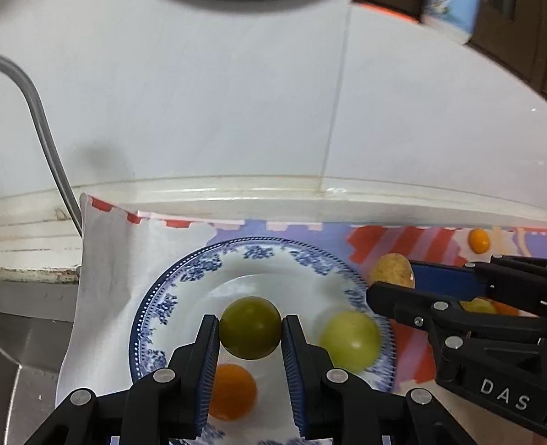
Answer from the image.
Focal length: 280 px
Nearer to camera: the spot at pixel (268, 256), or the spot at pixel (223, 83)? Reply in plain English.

The spot at pixel (223, 83) sits closer.

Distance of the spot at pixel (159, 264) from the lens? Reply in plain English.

24.9 cm or so.

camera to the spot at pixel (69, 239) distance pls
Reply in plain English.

It's 27.5 cm away.

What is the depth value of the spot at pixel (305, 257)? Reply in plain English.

Around 27.7 cm.

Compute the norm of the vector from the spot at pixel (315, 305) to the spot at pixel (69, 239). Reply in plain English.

roughly 29.1 cm

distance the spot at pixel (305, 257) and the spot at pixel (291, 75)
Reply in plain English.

That's roughly 17.3 cm.

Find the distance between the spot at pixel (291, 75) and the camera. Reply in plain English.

I'd estimate 22.4 cm.

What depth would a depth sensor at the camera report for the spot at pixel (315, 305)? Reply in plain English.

Somewhere near 24.3 cm.

